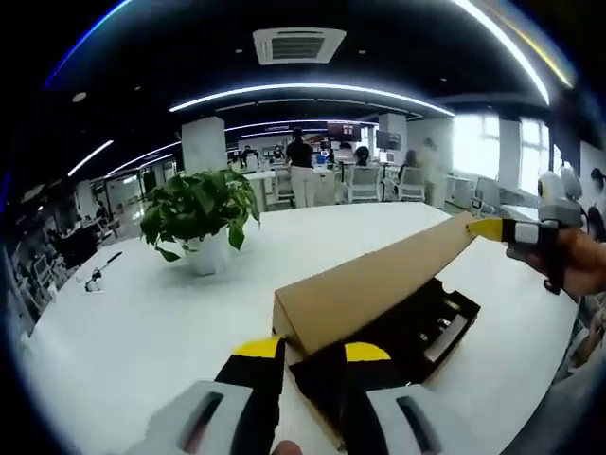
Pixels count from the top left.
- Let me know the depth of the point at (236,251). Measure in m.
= 0.649
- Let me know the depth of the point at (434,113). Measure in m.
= 3.609
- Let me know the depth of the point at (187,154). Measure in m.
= 4.252
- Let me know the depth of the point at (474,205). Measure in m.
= 3.060
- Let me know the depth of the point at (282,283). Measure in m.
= 0.483
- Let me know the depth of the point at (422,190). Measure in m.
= 2.694
